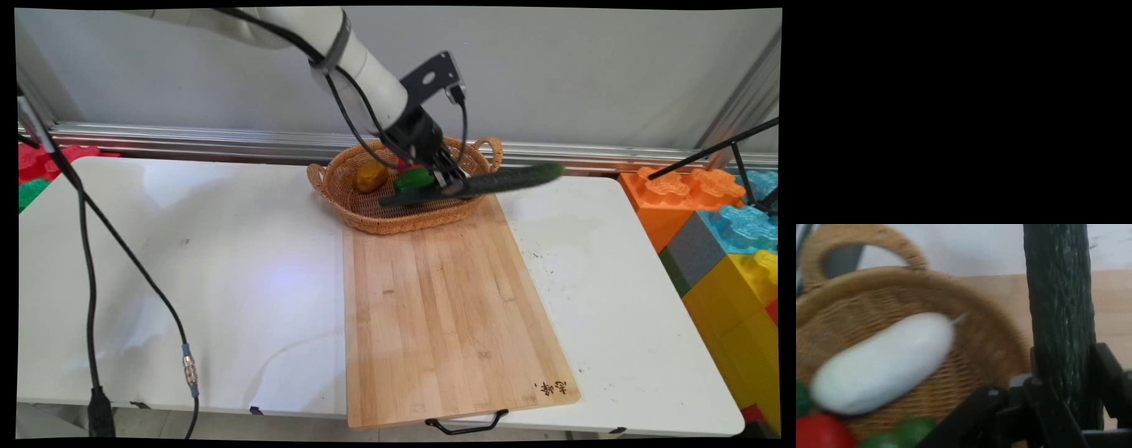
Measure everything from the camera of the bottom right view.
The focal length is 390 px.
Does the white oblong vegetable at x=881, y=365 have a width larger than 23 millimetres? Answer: Yep.
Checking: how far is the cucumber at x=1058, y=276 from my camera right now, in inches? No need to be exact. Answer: 6
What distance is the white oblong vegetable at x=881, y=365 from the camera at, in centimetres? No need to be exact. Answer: 32
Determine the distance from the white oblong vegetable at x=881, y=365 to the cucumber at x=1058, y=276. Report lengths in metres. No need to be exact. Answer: 0.21
